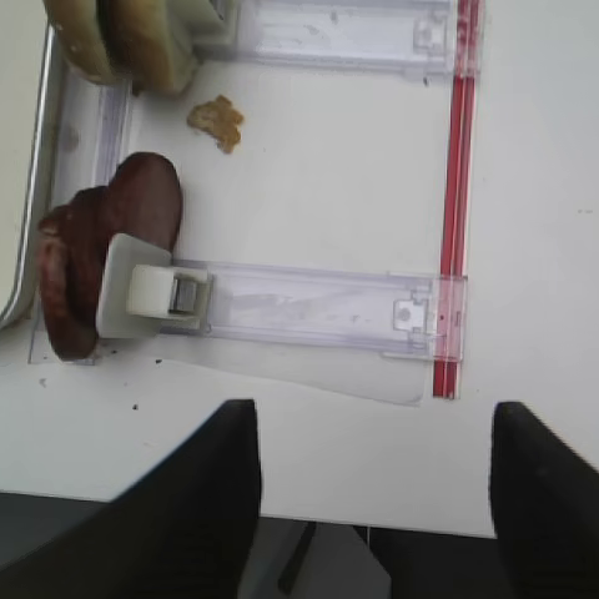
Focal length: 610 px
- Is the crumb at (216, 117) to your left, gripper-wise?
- Yep
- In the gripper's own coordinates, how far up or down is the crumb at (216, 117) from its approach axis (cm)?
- Up 4.0 cm
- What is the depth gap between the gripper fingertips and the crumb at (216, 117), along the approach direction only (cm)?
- 19.7 cm
